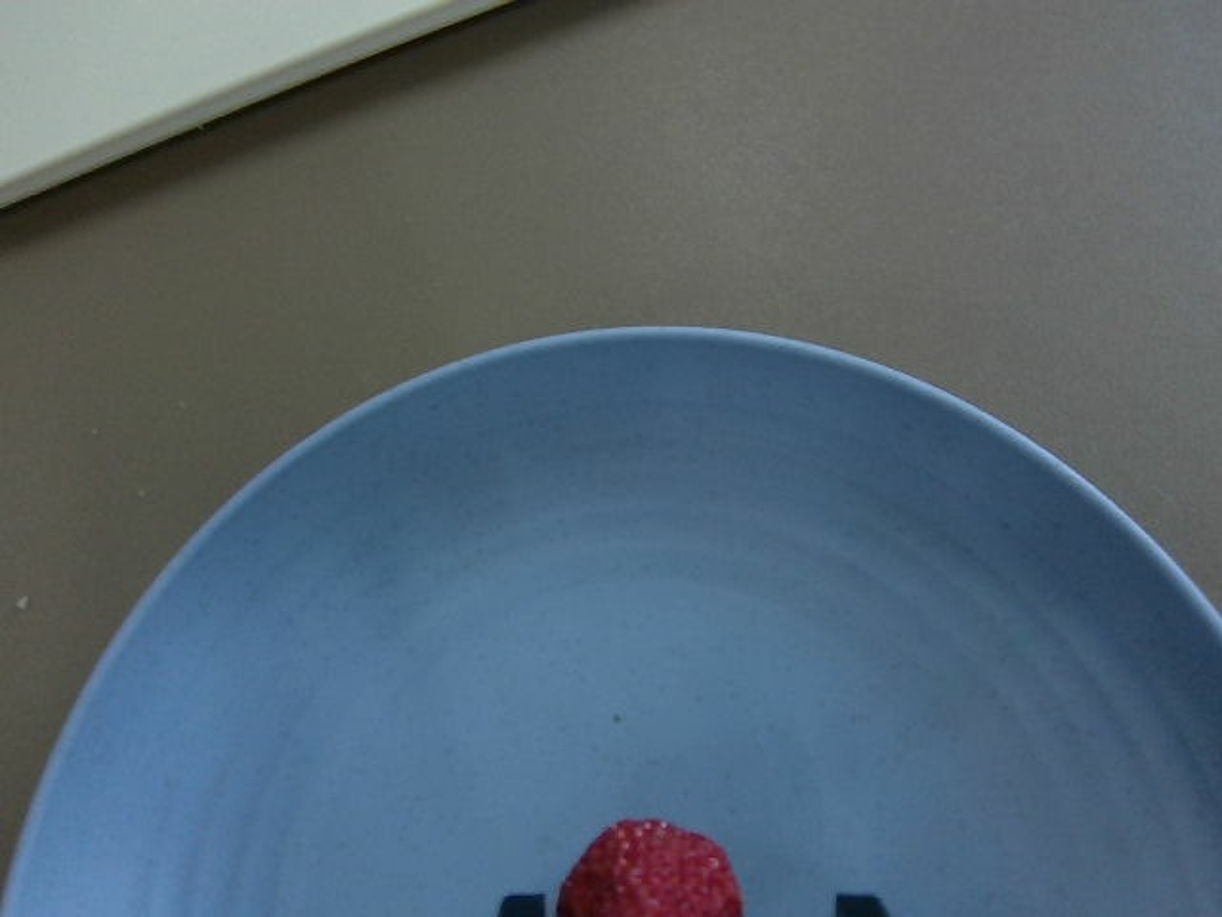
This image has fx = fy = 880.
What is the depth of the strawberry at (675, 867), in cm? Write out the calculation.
Real span ≈ 2.8 cm
Opposite edges: (571, 867), (732, 867)
Span in the image = 732 - 571 = 161 px
Distance = focal length · real span / span in the image = 880 · 2.8 / 161 = 15.3 cm
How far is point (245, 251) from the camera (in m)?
0.236
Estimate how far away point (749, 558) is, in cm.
18.3
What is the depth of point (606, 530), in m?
0.186
